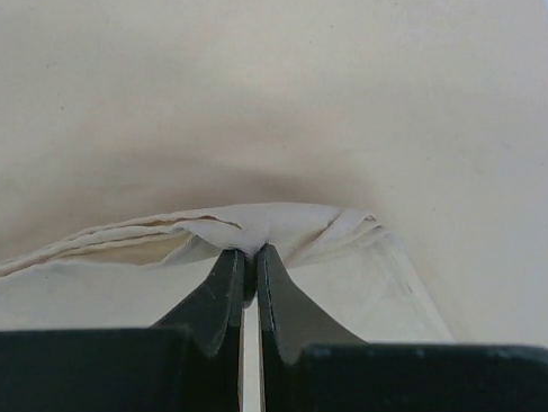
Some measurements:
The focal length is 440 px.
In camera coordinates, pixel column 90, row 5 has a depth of 21.9cm.
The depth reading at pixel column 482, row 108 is 28.6cm.
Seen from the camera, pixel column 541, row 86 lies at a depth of 29.3cm.
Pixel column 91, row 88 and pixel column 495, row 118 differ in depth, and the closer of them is pixel column 91, row 88.
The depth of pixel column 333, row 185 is 27.6cm.
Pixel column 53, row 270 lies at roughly 24.4cm from the camera.
